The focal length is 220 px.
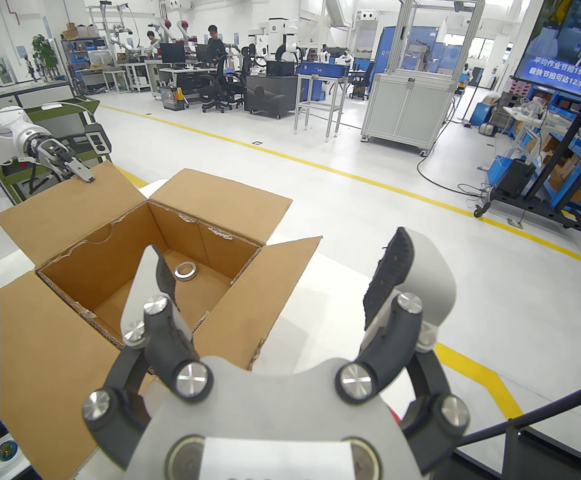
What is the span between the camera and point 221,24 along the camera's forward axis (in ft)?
15.98

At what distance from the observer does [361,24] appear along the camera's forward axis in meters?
4.49

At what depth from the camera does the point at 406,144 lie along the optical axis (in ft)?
9.95

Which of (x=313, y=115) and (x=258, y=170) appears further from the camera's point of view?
(x=313, y=115)

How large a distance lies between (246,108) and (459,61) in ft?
10.31

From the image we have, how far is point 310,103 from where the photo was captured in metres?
3.13

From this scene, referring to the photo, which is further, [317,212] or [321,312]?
[317,212]

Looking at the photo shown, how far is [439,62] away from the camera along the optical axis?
2.58 m

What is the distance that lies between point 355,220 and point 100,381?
1.71m

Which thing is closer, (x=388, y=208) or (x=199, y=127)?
(x=388, y=208)

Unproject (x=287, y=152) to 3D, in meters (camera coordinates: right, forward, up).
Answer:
(0.082, 2.653, 0.952)

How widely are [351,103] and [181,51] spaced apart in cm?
349.6

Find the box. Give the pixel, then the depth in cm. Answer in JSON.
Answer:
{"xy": [91, 236], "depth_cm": 39.6}

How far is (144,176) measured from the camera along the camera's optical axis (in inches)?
81.38

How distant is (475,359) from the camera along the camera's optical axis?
925 millimetres

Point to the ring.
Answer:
(185,270)

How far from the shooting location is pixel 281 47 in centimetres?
356.4

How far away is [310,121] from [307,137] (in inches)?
29.87

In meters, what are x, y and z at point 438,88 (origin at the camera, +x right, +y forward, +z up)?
(1.827, 2.310, 1.626)
